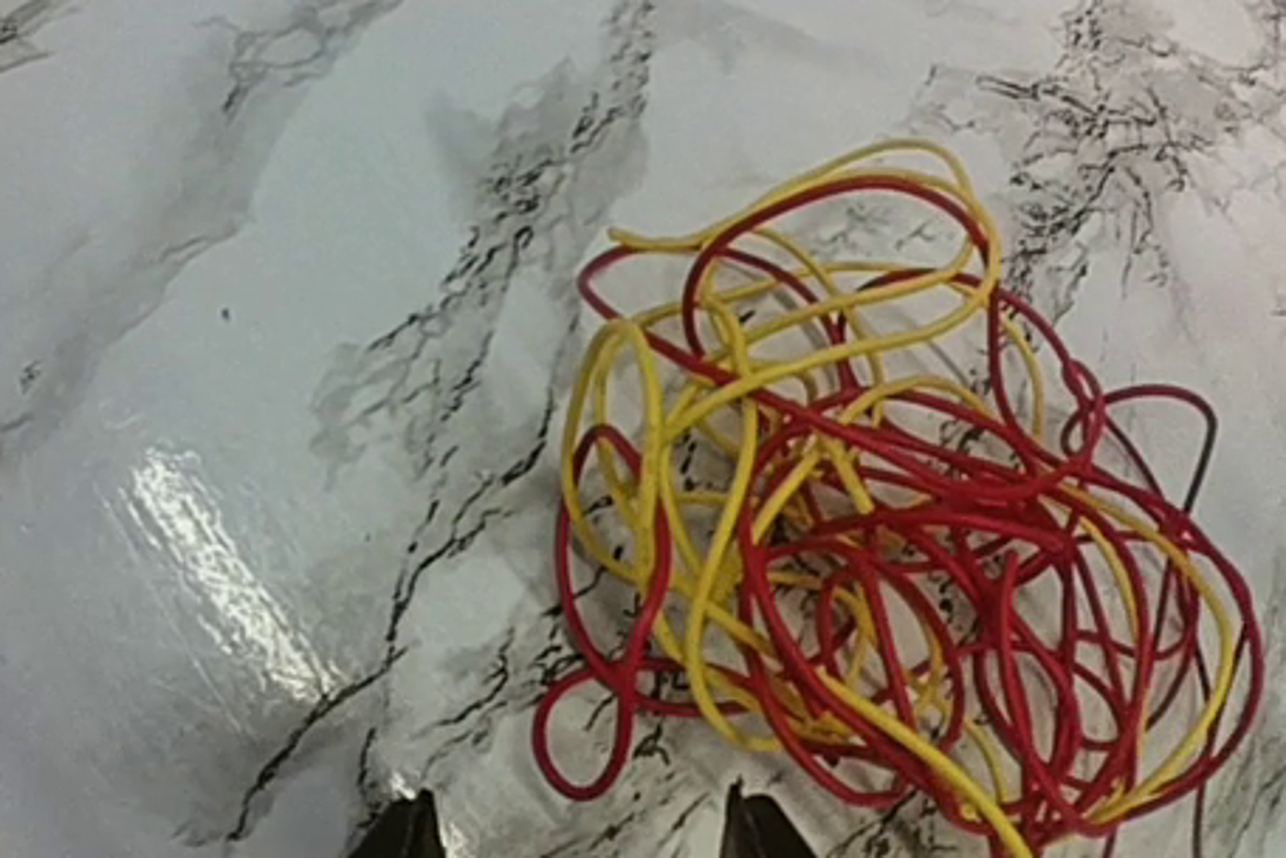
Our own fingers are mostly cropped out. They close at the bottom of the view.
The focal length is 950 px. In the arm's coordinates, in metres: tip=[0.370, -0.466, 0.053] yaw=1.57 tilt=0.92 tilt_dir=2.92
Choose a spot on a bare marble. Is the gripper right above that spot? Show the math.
Bare marble: at (176, 46)
Going straight down, the gripper lands at: (513, 826)
Error right in the image ≈ -0.068 m
Error up in the image ≈ 0.132 m
Image right, in the arm's axes = (cos(yaw), sin(yaw)) = (cos(1.57), sin(1.57)) = (0.001, 1.000)
Image up, in the arm's axes = (-sin(yaw), cos(yaw)) = (-1.000, 0.001)
Move = error right × image right + error up × image up = -0.068 × (0.001, 1.000) + 0.132 × (-1.000, 0.001) = (-0.132, -0.068) m
Goal = tip + move = (0.370, -0.466) + (-0.132, -0.068) = (0.238, -0.534) m
Length of the move = √((-0.132)² + (-0.068)²) = 0.148 m
Lined up (within 0.02 m)? 0.148 ≥ 0.02, so no
